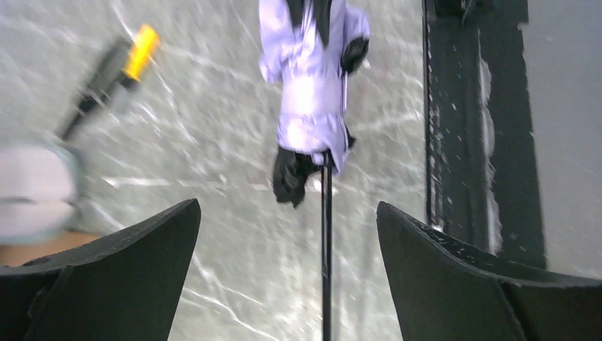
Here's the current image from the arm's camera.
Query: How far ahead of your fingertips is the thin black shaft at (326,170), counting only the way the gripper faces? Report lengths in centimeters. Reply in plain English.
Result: Only counting the approach direction, the thin black shaft at (326,170) is forward of the fingertip plane by 8.3cm.
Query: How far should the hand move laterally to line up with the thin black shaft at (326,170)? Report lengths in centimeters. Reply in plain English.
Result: The sideways correction needed to align the end effector with the thin black shaft at (326,170) is 2.8cm to the right.
